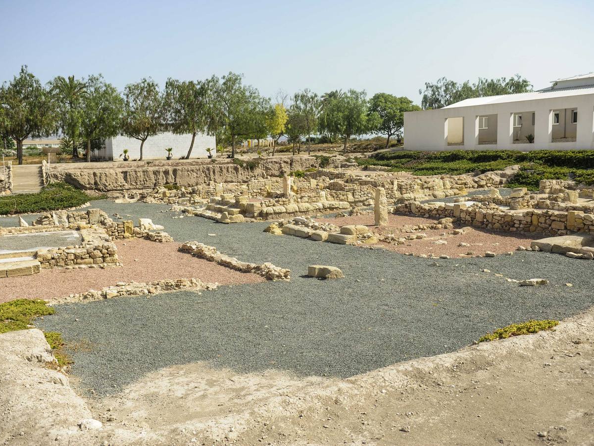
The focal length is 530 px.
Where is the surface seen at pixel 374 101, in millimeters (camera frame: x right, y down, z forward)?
(11219, -17598, 77271)

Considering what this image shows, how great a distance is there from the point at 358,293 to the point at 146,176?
99.0ft

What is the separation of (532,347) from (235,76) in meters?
46.6

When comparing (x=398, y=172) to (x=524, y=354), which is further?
(x=398, y=172)

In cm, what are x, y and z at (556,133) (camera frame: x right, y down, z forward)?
(2097, -722, 4305)

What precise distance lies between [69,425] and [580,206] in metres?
18.9

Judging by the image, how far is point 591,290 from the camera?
11.0m

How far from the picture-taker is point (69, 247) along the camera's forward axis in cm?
1524

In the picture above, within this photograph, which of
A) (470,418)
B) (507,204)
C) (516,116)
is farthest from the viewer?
(516,116)

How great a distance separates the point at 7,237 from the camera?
1815 cm

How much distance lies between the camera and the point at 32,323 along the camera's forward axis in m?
9.82

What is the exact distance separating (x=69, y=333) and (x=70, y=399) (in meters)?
3.04

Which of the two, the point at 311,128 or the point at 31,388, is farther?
the point at 311,128

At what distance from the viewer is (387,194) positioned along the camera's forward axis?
2848 centimetres

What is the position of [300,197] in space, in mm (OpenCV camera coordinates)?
(189, -1272, 27156)

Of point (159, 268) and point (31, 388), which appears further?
point (159, 268)

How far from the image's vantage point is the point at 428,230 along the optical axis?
1953 cm

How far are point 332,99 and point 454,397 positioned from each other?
211ft

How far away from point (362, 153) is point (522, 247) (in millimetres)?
42991

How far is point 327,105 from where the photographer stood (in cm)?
6624

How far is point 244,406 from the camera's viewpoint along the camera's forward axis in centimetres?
661

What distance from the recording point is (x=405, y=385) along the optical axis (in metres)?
6.91

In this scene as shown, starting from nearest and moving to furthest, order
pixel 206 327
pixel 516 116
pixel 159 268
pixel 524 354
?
pixel 524 354 < pixel 206 327 < pixel 159 268 < pixel 516 116
